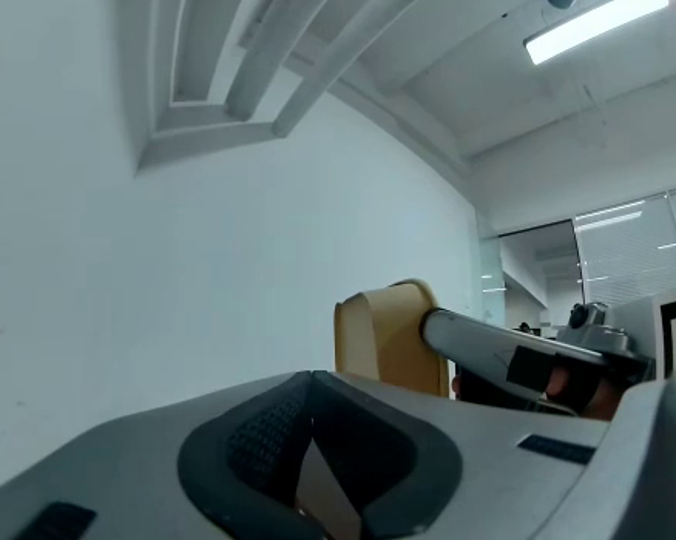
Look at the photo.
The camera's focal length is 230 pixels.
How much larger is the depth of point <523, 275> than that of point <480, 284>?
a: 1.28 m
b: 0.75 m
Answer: a
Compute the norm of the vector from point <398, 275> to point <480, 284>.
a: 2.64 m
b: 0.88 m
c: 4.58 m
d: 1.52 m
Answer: d
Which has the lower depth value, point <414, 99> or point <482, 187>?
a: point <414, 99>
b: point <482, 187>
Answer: a
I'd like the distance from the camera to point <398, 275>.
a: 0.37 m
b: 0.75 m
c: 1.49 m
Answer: c
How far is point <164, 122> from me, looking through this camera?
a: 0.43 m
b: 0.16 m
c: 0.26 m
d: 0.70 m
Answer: d
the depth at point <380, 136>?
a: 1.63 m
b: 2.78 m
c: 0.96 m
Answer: a
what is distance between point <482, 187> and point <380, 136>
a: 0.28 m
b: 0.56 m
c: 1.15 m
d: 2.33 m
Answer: d
